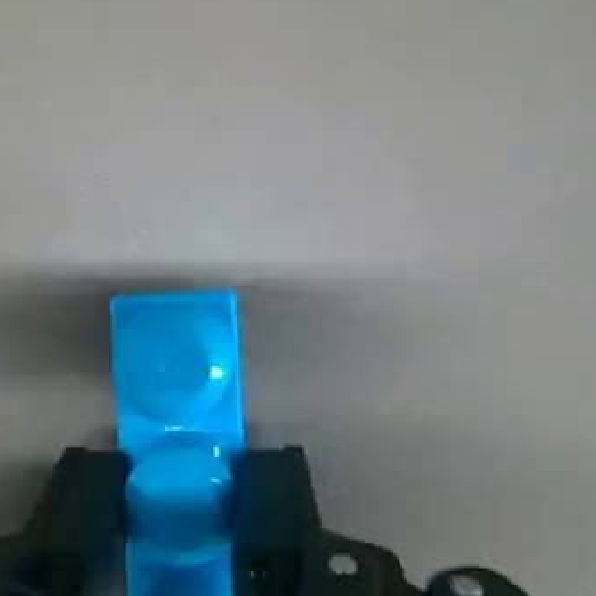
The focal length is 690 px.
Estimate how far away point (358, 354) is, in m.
0.210
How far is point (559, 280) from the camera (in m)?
0.213
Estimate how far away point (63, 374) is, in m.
0.206
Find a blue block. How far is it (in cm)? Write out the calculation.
Position in the image: (175, 385)
Edges: (125, 491), (230, 486)
Size in pixels = √((230 − 125)² + (491 − 486)²) = 105 px
True size ≈ 2.0 cm
Distance = focal length × true size / size in pixels = 690 × 2.0 / 105 = 13.1 cm
